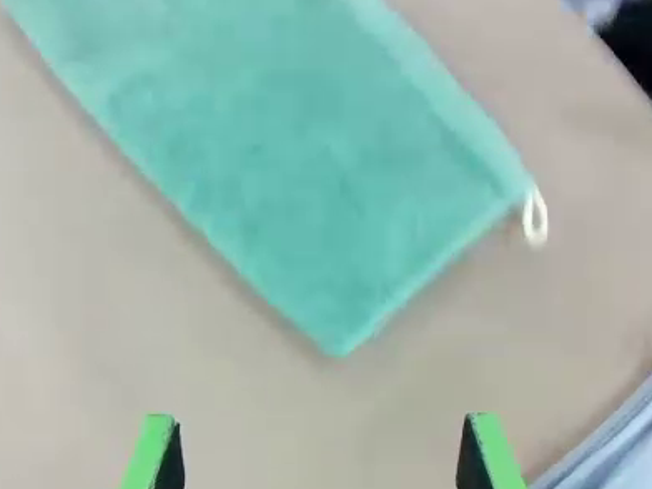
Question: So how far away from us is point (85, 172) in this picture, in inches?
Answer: It's about 14.4 in away.

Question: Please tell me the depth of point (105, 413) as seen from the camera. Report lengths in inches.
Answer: 14.4 in or so.

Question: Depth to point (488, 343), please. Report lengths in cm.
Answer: Close to 37.6 cm.

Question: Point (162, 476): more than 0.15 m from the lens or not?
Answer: No.

